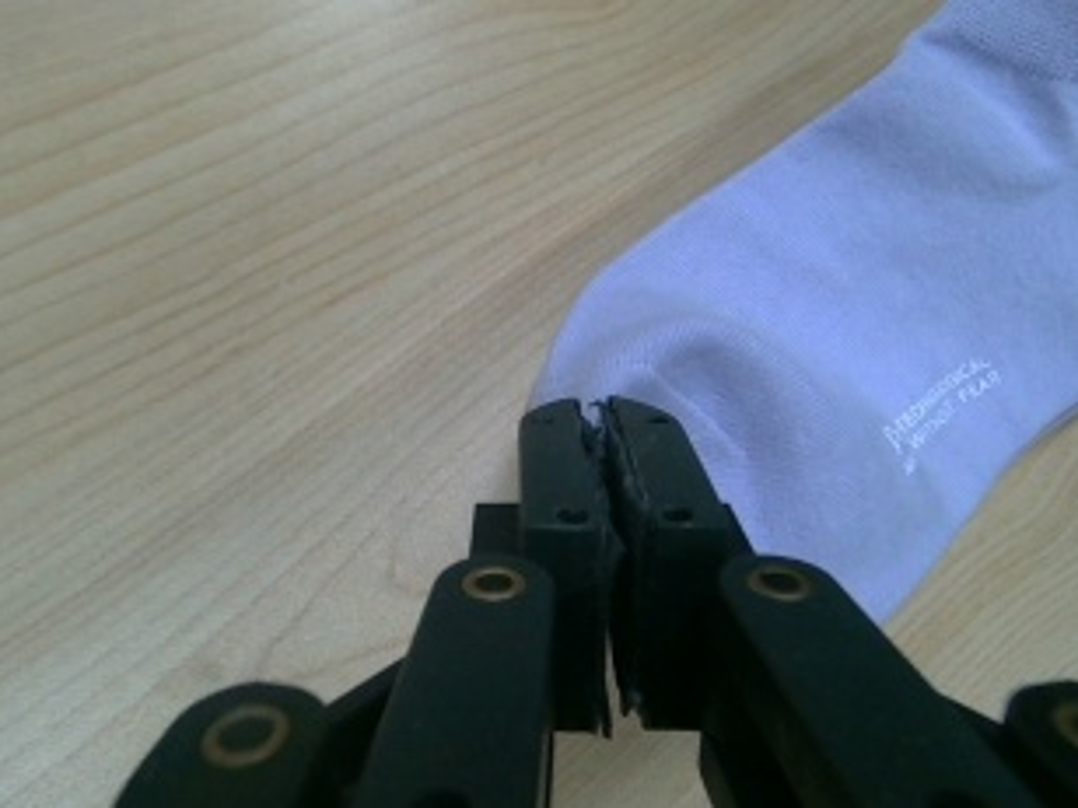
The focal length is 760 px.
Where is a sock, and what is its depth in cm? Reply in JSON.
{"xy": [953, 271], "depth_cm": 16.4}
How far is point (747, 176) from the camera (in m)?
0.164
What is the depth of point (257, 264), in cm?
16.3
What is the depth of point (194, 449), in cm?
14.5
